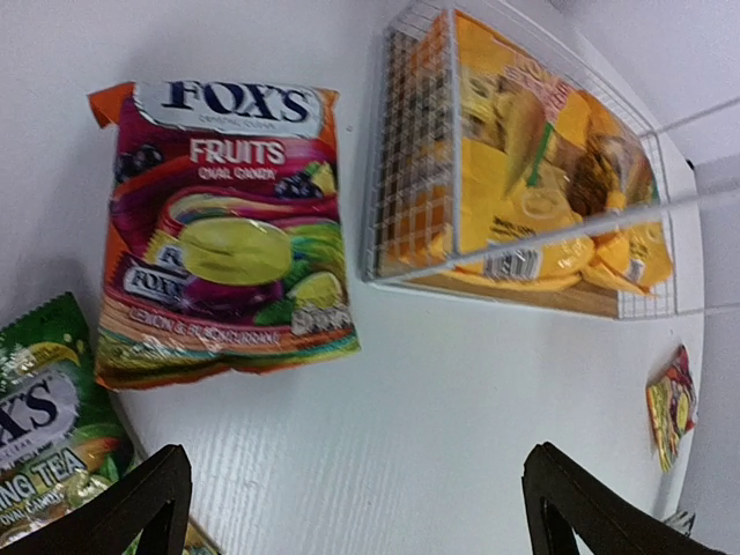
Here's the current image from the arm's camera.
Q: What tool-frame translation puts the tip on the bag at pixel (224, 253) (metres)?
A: 0.059 metres left, 0.023 metres up and 0.093 metres forward in the gripper frame.
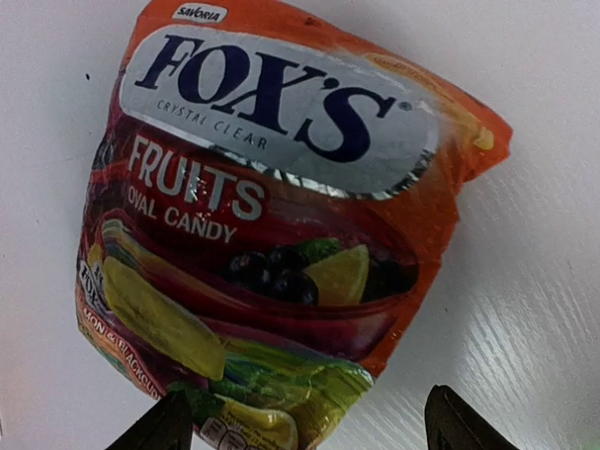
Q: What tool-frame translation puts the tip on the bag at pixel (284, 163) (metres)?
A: 0.005 metres left, 0.070 metres up and 0.012 metres forward in the gripper frame.
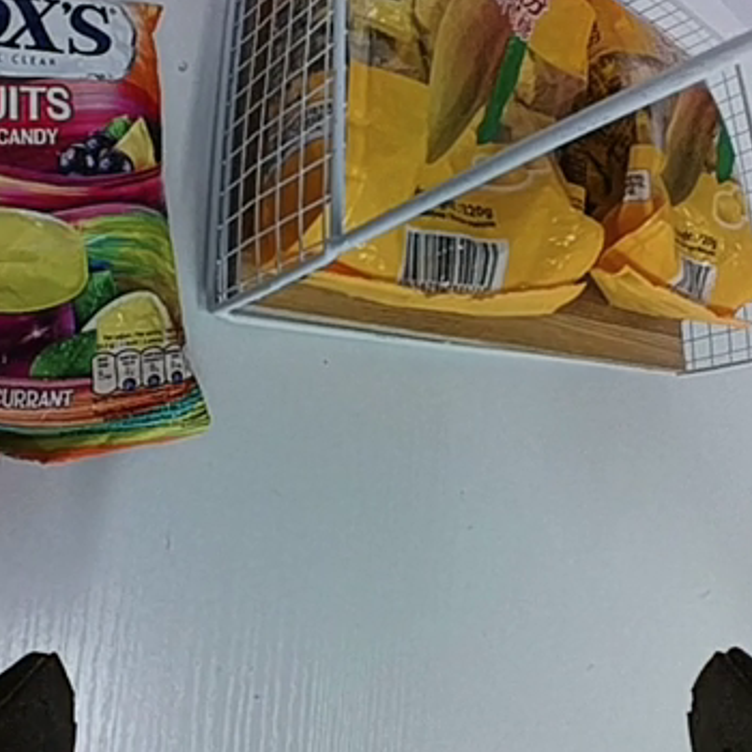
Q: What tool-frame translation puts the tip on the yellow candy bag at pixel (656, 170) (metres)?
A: 0.120 metres right, 0.021 metres up and 0.245 metres forward in the gripper frame.
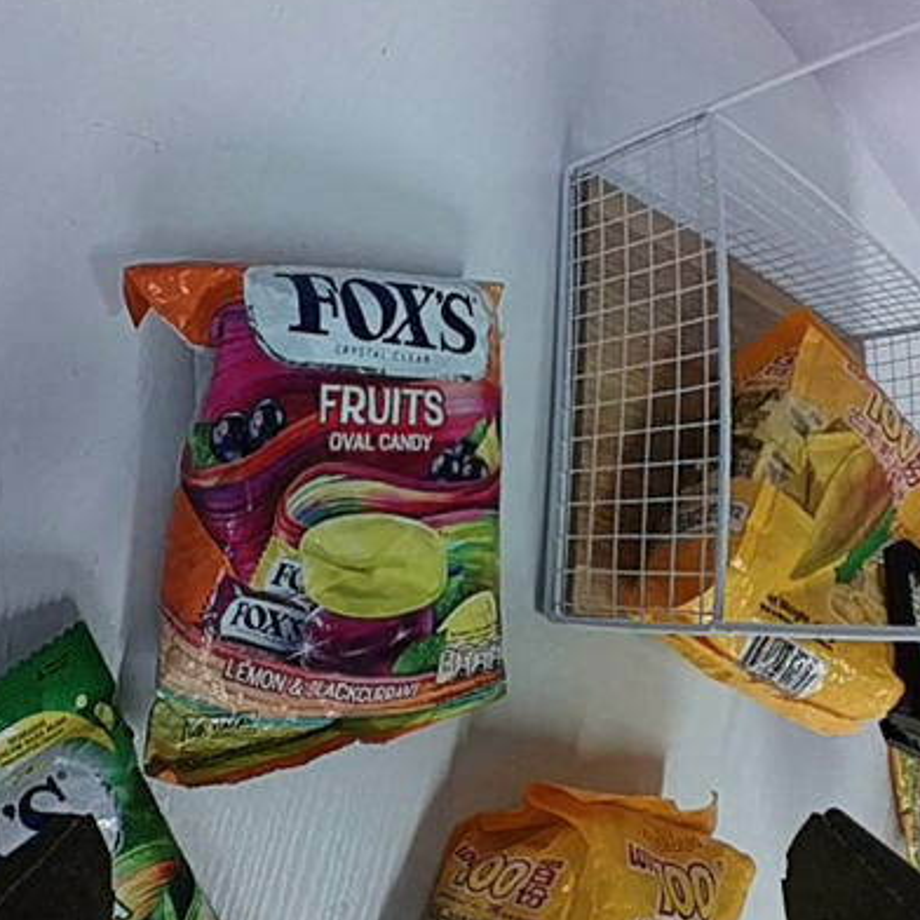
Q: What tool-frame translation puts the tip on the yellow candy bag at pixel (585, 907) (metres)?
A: 0.043 metres right, 0.140 metres down and 0.084 metres forward in the gripper frame.
